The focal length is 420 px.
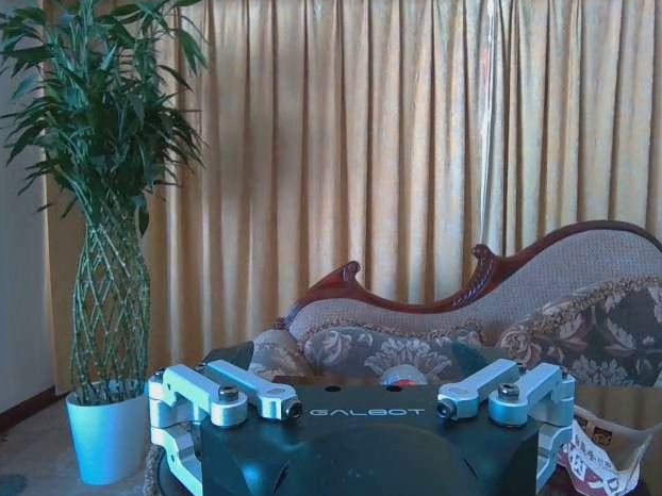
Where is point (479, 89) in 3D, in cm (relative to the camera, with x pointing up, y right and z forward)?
(86.2, 80.9, 228.2)

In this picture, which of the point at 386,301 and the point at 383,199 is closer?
the point at 386,301

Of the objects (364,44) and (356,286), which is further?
(364,44)

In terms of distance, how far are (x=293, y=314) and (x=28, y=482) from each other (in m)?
1.289

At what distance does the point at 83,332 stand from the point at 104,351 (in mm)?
179

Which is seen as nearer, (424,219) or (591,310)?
(591,310)

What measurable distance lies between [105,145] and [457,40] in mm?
1839

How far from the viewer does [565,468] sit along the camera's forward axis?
0.406 metres

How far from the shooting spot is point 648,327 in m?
1.465

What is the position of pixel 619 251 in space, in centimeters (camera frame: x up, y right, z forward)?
(-1.5, 118.9, 170.9)

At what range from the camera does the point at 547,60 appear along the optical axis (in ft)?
7.486

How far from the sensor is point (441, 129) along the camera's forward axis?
2.301 metres

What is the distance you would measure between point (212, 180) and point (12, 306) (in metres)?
1.248

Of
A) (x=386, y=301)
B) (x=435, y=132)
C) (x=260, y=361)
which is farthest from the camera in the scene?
(x=435, y=132)

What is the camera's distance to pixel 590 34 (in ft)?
7.435

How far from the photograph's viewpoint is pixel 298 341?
1623mm

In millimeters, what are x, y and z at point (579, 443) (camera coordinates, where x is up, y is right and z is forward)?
(-178, 227, 377)

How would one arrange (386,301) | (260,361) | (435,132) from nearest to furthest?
(260,361) < (386,301) < (435,132)

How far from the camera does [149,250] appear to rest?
2.408m

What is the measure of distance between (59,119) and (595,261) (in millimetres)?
2196

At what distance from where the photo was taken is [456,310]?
179.4cm

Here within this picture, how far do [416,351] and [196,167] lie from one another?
63.80 inches

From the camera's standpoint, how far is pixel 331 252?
93.73 inches
